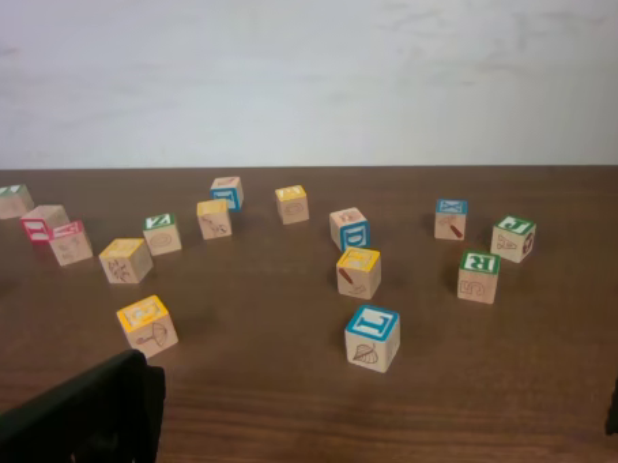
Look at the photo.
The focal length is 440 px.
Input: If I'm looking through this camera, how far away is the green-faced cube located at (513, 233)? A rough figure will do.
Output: Maybe 42 cm.
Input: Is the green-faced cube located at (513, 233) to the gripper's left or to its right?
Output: That's right.
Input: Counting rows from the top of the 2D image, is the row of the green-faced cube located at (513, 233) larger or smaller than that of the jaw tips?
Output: The row number is smaller for the green-faced cube located at (513, 233).
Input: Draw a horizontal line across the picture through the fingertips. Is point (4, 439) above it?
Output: No.
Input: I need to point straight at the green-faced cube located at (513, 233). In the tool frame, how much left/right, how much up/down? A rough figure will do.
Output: Shift 14 cm right and 12 cm down.
